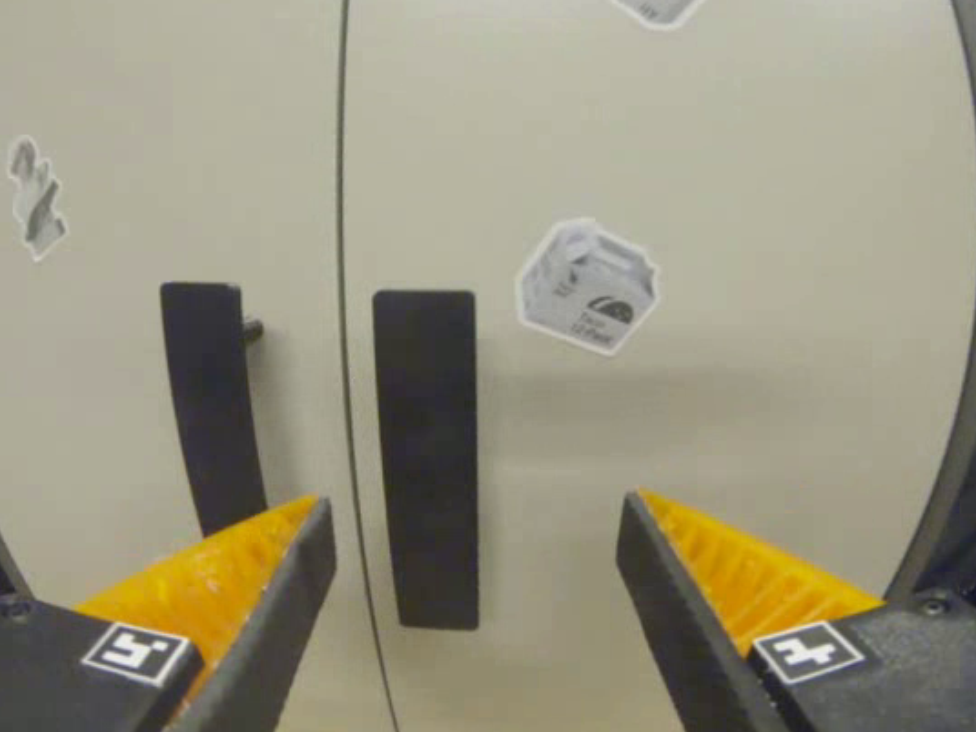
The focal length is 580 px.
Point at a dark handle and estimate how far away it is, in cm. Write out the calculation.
Location: (428, 405)
Edges: (382, 460), (475, 459)
Apparent size = √((475 − 382)² + (460 − 459)²) = 93 px
True size ≈ 3.1 cm
Distance = focal length × true size / apparent size = 580 × 3.1 / 93 = 19.3 cm
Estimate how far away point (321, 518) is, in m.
0.138
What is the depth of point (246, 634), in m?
0.080
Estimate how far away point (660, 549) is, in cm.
11.2
